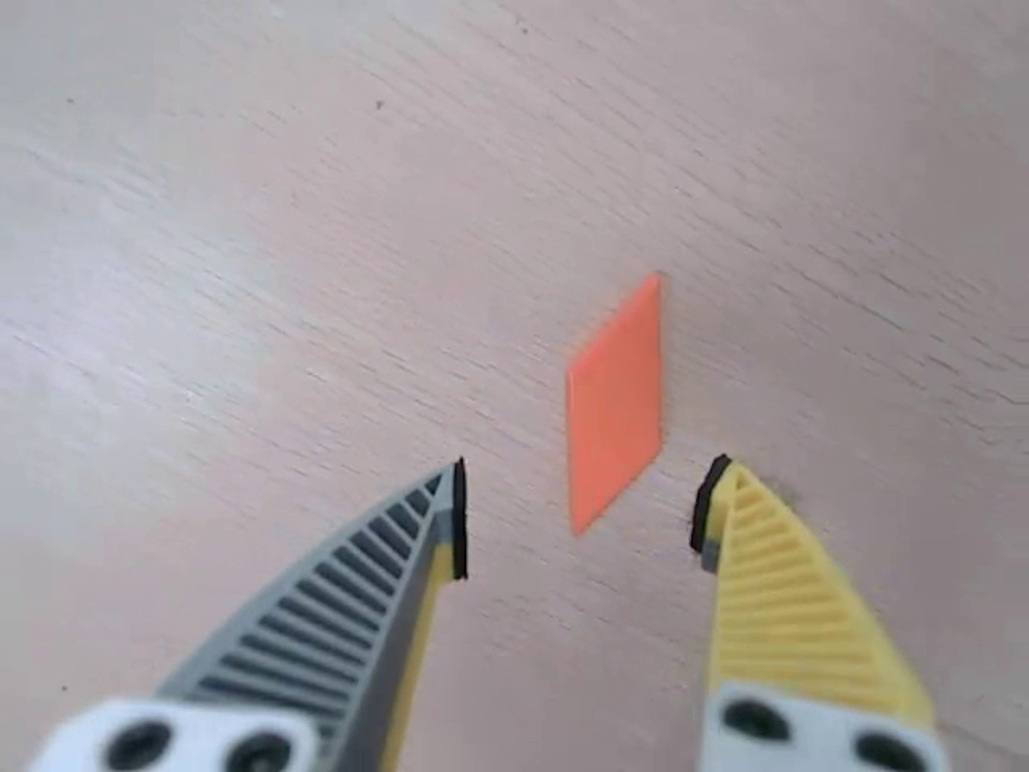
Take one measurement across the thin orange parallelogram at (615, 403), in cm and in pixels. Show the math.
Physical span: about 2.6 cm
Opposite edges: (566, 403), (662, 404)
Apparent span = sqrt((662 - 566)^2 + (404 - 403)^2) = 96 px
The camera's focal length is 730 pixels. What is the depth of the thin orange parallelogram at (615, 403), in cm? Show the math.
Depth = focal length * physical span / apparent span = 730 * 2.6 / 96 = 19.8 cm
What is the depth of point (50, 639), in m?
0.215
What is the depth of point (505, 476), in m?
0.205
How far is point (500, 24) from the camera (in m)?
0.175
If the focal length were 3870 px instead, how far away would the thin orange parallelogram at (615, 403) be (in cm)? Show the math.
Depth = focal length * physical span / apparent span = 3870 * 2.6 / 96 = 104.8 cm
